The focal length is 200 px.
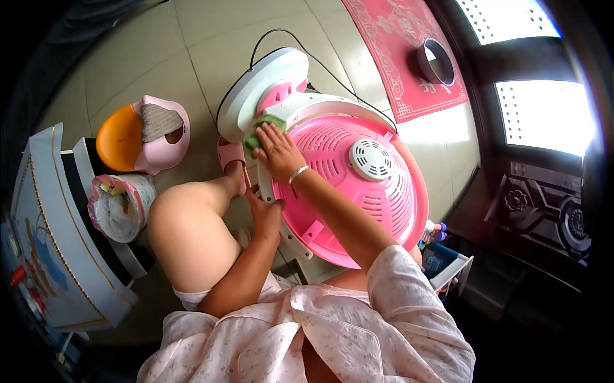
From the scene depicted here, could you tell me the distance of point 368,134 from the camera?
51.7cm

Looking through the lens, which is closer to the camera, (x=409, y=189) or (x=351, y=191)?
(x=351, y=191)

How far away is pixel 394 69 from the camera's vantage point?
0.827 m

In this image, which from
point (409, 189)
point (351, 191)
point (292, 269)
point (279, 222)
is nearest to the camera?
point (279, 222)

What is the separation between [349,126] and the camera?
545 mm

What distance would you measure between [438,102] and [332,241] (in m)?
1.221

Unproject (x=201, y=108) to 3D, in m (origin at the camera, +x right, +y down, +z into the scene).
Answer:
(-0.369, -0.303, 0.643)

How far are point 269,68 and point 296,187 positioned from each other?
1.026 feet

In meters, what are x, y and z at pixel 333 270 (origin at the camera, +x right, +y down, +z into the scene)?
(0.178, 0.423, 0.940)

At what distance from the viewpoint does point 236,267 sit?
327mm

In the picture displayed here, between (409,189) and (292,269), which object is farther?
(292,269)

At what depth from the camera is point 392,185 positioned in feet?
1.482

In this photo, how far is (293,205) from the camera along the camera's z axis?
18.59 inches

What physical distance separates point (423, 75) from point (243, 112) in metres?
1.101

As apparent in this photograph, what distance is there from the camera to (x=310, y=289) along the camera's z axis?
1.049 feet

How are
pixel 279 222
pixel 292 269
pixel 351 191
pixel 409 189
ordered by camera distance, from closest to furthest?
pixel 279 222 → pixel 351 191 → pixel 409 189 → pixel 292 269

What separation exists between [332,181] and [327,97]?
29.7 cm

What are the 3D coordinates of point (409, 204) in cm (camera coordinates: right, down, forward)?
(30.8, 4.5, 48.5)

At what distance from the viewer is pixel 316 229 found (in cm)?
43.0

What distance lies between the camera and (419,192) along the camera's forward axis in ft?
1.847

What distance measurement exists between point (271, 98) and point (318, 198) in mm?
311

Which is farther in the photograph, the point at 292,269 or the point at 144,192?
the point at 292,269

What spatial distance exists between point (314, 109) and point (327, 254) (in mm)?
410
